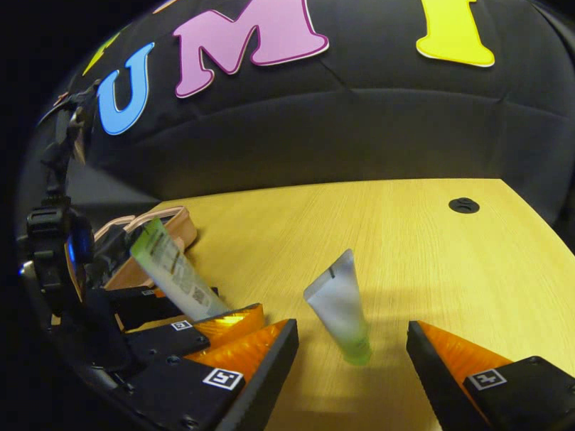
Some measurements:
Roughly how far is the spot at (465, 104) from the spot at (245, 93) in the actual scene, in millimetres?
442 mm.
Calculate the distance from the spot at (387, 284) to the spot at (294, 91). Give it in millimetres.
415 mm.
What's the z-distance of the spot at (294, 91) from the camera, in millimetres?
390 mm.
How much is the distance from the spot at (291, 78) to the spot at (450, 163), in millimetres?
390 mm.
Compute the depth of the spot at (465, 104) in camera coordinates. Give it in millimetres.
291 mm.
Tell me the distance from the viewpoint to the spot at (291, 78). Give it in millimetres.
373 mm.
